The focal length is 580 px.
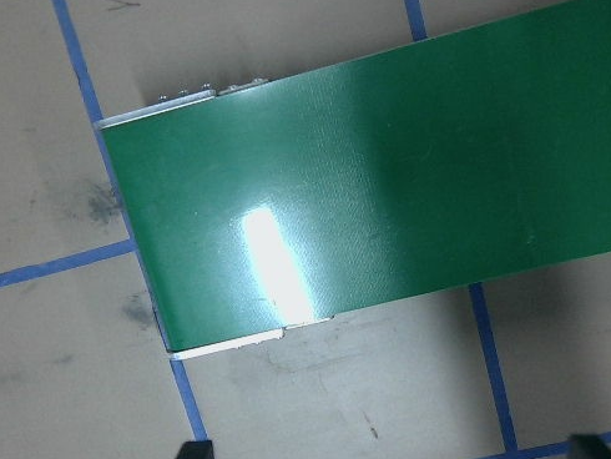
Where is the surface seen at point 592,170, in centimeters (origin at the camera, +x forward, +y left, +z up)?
(33.8, -17.3, 3.6)

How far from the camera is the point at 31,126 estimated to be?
1.469 ft

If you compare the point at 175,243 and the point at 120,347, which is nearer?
the point at 175,243

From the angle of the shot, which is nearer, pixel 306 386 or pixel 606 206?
pixel 606 206

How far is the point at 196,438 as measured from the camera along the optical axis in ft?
1.599

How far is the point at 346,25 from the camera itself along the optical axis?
406mm

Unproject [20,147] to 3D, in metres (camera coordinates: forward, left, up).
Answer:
(0.452, 0.215, 0.062)

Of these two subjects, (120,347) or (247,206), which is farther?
(120,347)

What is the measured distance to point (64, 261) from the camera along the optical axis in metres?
0.463

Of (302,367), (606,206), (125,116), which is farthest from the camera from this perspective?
(302,367)

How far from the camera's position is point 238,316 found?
1.242 ft

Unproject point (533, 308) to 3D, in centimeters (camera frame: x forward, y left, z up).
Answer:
(42.2, -17.1, -5.9)

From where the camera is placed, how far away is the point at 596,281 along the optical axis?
1.354 ft

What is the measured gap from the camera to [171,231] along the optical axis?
376 millimetres

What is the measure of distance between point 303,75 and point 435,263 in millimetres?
141

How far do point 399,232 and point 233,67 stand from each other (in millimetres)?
174

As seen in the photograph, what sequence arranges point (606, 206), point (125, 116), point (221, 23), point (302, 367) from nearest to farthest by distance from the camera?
point (606, 206)
point (125, 116)
point (221, 23)
point (302, 367)

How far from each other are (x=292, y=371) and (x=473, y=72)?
0.852 feet

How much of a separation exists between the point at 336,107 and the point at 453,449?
28.5 cm

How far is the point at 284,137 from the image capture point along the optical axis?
0.358 meters

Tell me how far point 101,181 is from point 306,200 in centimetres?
17.7

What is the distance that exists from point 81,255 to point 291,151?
0.673 feet

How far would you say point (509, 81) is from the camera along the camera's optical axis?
1.107 ft
